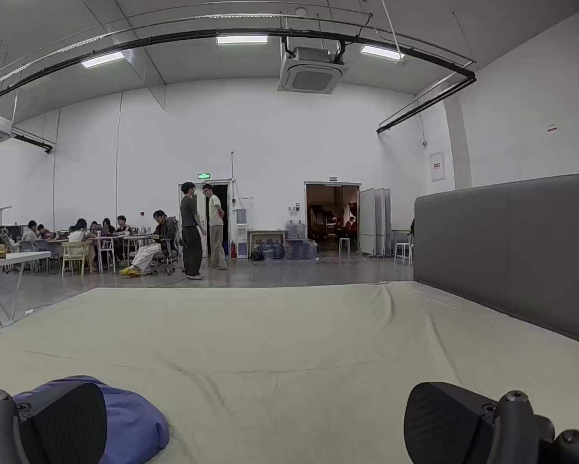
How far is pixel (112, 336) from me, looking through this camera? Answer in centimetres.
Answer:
67.0 cm
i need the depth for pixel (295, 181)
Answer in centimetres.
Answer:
737.0 cm
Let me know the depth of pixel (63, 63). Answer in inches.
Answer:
104.4 in
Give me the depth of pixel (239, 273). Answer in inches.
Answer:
192.6 in
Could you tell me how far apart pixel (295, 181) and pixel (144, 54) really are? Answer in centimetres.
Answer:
528.0 cm
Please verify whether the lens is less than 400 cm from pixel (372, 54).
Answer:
no
